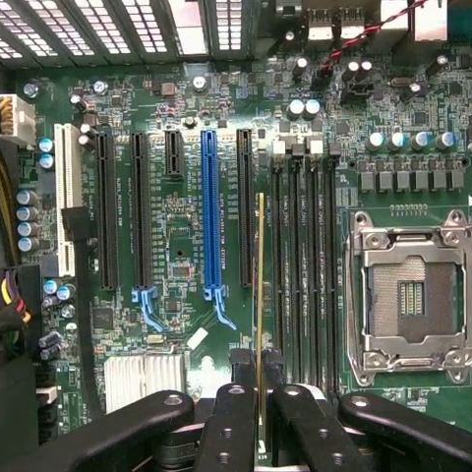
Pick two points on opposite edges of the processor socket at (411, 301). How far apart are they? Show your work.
Physical span: about 8.3 cm
Edges: (409, 228), (413, 370)
Span in pixels = sqrt((413 - 409)^2 + (370 - 228)^2) = 142 px
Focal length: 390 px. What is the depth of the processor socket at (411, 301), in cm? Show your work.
Distance = focal length * physical span / span in pixels = 390 * 8.3 / 142 = 22.8 cm
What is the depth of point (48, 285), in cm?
22.2
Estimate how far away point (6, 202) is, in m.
0.218
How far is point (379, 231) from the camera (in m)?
0.224
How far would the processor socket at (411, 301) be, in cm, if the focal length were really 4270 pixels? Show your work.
Distance = focal length * physical span / span in pixels = 4270 * 8.3 / 142 = 249.6 cm
